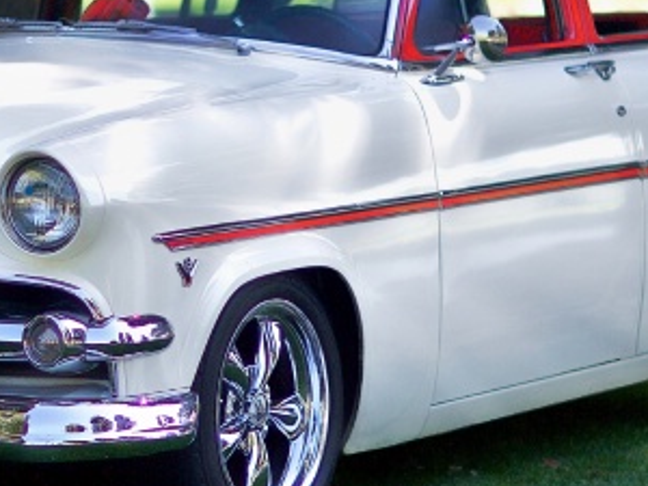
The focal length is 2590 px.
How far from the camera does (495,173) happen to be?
690 cm

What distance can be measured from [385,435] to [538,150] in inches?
37.1

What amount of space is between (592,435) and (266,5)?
76.3 inches

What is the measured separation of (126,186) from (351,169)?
842 mm

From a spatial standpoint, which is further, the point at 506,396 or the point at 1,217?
the point at 506,396

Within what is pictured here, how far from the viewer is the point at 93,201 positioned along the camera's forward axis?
5.62 meters

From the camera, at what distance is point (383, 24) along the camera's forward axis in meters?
6.81

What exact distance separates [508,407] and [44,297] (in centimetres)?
184

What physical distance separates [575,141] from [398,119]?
80 centimetres

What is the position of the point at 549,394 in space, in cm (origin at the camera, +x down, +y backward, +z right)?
(42, -730, 63)

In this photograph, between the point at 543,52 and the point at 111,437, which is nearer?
the point at 111,437

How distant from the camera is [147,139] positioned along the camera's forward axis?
5849 millimetres

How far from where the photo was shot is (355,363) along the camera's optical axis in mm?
6515

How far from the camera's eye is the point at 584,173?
7.25 metres

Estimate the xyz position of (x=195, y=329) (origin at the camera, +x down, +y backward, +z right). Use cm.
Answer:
(20, -589, -29)

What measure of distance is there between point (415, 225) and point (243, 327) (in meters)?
0.61

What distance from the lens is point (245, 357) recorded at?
20.5ft

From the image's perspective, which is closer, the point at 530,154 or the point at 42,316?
the point at 42,316

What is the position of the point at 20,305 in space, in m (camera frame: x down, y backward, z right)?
(0.14, -5.78, -0.68)

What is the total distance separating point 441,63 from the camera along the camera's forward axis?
22.3 ft

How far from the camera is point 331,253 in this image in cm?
629
